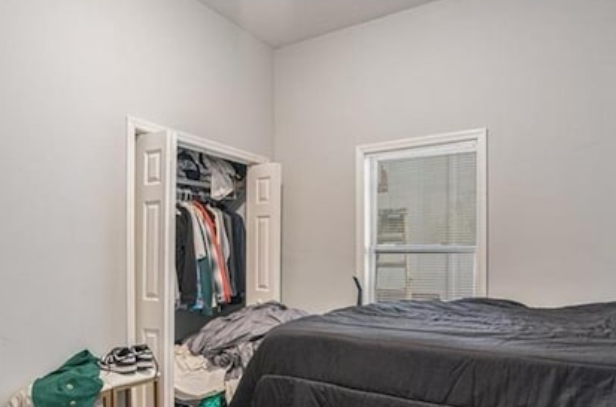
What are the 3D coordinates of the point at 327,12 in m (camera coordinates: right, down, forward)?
(0.17, -1.45, 3.53)

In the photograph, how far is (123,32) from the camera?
2.91 meters

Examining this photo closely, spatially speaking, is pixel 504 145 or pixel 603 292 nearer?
pixel 603 292

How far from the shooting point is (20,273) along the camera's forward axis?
2.29m

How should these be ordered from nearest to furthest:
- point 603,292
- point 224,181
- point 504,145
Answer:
point 603,292
point 504,145
point 224,181

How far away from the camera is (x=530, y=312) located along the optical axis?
2157 mm

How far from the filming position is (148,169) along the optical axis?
285 cm

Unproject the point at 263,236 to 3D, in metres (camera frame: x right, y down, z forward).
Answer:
(-0.36, 0.29, 3.69)

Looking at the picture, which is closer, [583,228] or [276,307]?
[583,228]

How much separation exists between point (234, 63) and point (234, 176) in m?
0.91

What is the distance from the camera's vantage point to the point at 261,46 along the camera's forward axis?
4019 mm

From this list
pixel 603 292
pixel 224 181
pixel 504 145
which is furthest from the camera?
pixel 224 181

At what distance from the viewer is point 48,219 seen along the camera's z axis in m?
2.43

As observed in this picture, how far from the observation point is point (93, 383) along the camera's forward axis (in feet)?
6.96

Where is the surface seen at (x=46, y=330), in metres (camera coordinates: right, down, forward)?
(-1.35, 0.67, 2.37)

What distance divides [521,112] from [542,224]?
76 centimetres

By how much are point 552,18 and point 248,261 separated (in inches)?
111

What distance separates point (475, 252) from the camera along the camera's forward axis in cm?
295

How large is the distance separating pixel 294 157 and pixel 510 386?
116 inches

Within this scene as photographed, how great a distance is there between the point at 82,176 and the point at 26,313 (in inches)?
30.8

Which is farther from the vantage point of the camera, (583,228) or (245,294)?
(245,294)

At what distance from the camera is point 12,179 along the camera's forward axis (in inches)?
91.0

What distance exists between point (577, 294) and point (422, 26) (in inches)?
86.6
